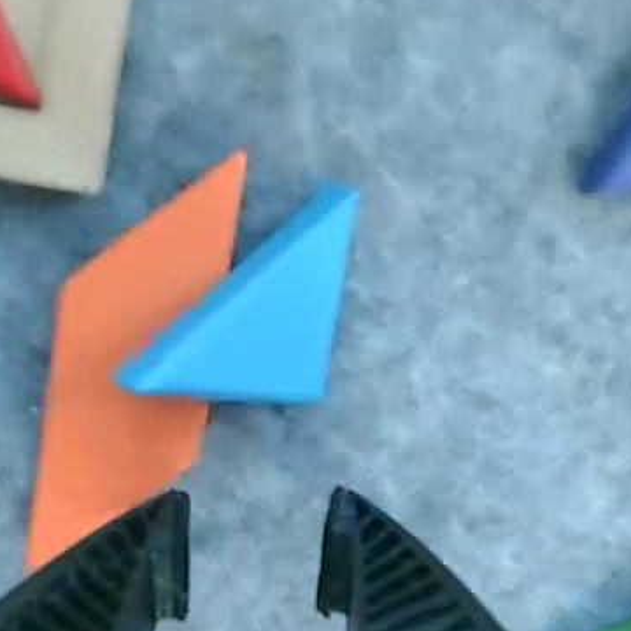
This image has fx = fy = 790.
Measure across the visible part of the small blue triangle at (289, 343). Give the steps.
Physical size ≈ 2.4 cm
Edges: (228, 276), (327, 386)
Size in the image = √((327 − 228)² + (386 − 276)²) = 148 px
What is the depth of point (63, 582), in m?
0.10
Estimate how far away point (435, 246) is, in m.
0.13
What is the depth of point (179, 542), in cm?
11.4
